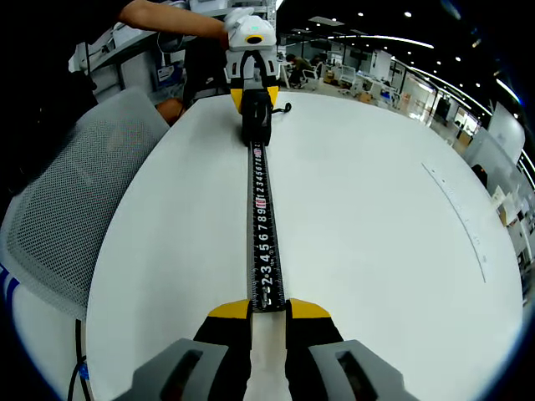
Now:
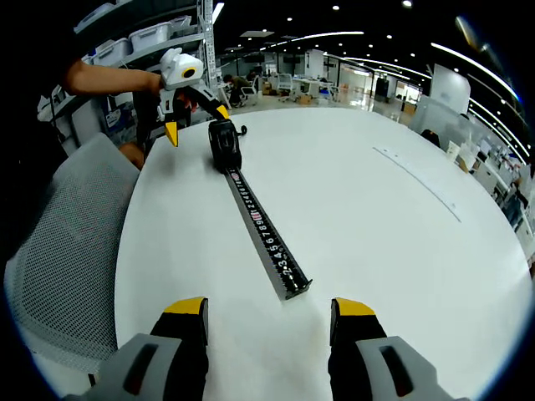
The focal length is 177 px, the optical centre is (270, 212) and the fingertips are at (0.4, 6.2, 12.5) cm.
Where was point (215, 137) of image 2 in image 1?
[245, 106]
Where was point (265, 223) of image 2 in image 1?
[267, 214]
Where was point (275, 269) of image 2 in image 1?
[253, 273]
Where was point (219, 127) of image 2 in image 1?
[254, 96]
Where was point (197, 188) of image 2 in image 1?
[215, 157]
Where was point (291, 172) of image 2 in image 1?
[322, 164]
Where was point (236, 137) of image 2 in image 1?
[269, 110]
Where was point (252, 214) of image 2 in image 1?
[257, 199]
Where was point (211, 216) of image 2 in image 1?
[216, 191]
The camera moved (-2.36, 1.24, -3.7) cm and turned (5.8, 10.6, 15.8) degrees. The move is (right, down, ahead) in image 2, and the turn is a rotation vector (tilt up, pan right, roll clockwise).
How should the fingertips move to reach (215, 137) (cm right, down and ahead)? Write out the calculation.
In image 1: (245, 106)
Lens distortion: large, but it has little effect on this depth
With the camera's turn undone = (245, 106) rotated by (-5.8, -10.6, -15.8) degrees = (187, 139)
Disparity in x = 187 − 215 = -28 px
Pixels from centre = 187 − 270 = -83 px
Depth = (focal length × move right − pixels from centre × move ahead) / disparity = (177 × (-2.36) − (-83) × (-3.7)) / (-28) = (-417.72 − 307.1) / (-28) = -724.82 / (-28) = 25.9 cm
Right of the camera ≈ -8.9 cm
Down from the camera ≈ -12.3 cm
From the fingertips = (right, down, depth) − fingertips = (-8.9, -12.3, 25.9) − (0.4, 6.2, 12.5) = (-9.3, -18.5, 13.4) cm
Between the fingers? no
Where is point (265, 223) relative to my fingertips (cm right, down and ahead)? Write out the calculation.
In image 1: (267, 214)
Lens distortion: small
With the camera's turn undone = (267, 214) rotated by (-5.8, -10.6, -15.8) degrees = (237, 237)
Disparity in x = 237 − 265 = -28 px
Pixels from centre = 237 − 270 = -33 px
Depth = (focal length × move right − pixels from centre × move ahead) / disparity = (177 × (-2.36) − (-33) × (-3.7)) / (-28) = (-417.72 − 122.1) / (-28) = -539.82 / (-28) = 19.3 cm
Right of the camera = (x − centre x) × depth / focal length = (265 − 270) × 19.3 / 177 = -0.5 cm
Down from the camera = (y − centre y) × depth / focal length = (223 − 212) × 19.3 / 177 = 1.2 cm
From the fingertips = (right, down, depth) − fingertips = (-0.5, 1.2, 19.3) − (0.4, 6.2, 12.5) = (-0.9, -5.0, 6.8) cm
Between the fingers? no
